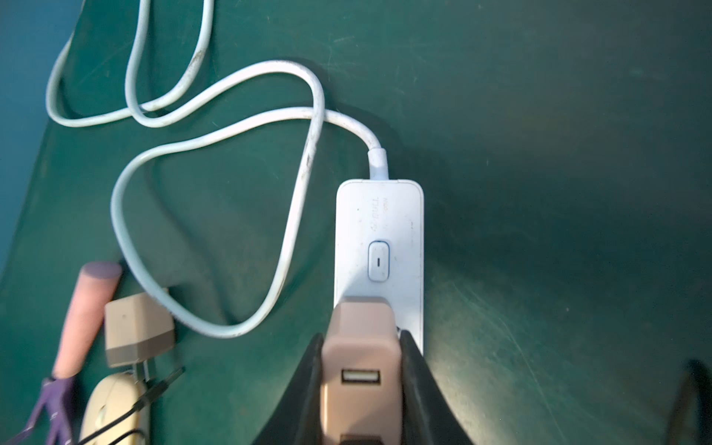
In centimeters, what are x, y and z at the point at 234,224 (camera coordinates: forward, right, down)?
(19.1, -9.2, 1.1)

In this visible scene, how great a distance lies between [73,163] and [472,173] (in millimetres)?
387

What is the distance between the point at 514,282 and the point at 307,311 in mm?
125

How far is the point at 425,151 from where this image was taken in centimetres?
14.9

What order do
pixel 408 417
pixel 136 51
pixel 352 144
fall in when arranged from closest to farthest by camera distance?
1. pixel 408 417
2. pixel 352 144
3. pixel 136 51

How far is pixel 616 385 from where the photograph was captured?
11.7cm

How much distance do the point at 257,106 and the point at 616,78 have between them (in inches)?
8.44

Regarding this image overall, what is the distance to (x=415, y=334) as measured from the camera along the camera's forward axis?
4.32 inches

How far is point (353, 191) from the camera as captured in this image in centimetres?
11.5

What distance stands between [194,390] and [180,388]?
1.5 centimetres

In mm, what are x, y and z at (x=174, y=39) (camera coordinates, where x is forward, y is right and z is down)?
(224, -164, -143)

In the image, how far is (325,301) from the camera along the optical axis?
0.539ft

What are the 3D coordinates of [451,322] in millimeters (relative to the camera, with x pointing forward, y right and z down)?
(140, 54, 59)

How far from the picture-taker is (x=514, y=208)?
0.438 feet

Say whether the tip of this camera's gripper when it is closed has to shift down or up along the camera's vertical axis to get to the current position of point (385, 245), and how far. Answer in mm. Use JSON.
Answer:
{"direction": "up", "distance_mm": 36}

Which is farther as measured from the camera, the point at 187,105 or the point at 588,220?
the point at 187,105

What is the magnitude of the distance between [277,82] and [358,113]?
7.0 cm

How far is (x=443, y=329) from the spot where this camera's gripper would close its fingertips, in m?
0.066

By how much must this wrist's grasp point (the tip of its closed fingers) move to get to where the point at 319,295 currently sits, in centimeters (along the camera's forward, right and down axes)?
(7.2, -2.9, 0.2)

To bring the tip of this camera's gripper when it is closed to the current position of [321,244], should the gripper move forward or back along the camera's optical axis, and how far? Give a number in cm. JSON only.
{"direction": "forward", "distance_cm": 7.3}

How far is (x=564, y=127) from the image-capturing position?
0.129m

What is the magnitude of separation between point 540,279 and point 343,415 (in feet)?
0.384

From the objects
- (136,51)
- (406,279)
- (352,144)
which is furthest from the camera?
(136,51)

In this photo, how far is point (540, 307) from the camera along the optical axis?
12.8 cm

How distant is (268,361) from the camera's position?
0.176m

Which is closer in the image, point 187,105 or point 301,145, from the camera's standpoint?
point 301,145
